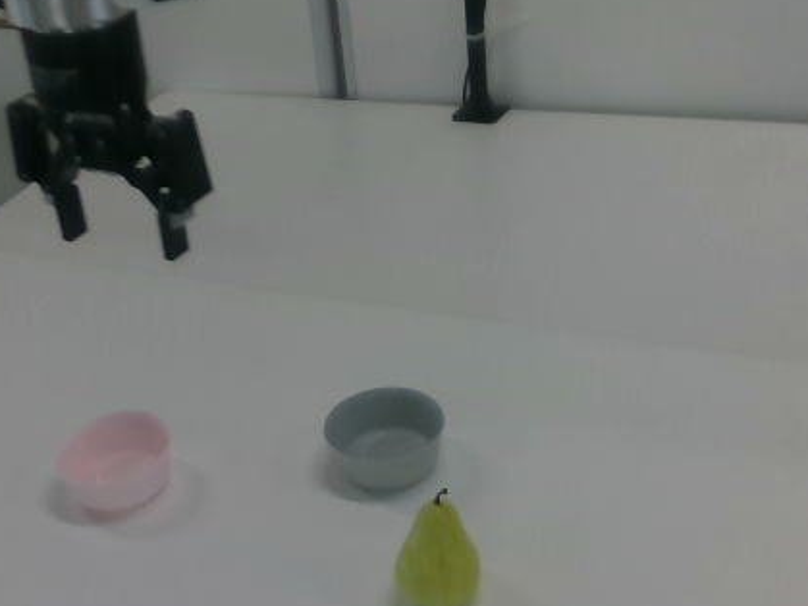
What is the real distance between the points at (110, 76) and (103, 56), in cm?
1.3
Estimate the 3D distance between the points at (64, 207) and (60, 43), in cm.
14.4
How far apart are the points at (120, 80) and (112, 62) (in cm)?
1.2
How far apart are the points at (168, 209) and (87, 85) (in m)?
0.096
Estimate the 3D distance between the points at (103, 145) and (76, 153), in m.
0.037
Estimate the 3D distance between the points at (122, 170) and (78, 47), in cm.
8.9
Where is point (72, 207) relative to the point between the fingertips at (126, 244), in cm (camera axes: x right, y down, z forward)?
-4.0, -2.7, 0.7
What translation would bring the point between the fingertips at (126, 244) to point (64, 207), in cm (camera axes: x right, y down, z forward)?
-4.4, -2.6, 0.0
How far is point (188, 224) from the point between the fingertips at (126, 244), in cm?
6.1
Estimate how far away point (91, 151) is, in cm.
79.0
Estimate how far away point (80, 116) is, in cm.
77.9
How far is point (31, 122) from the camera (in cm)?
81.3
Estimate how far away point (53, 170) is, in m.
0.811
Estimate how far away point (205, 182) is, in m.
0.780
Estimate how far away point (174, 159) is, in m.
0.755
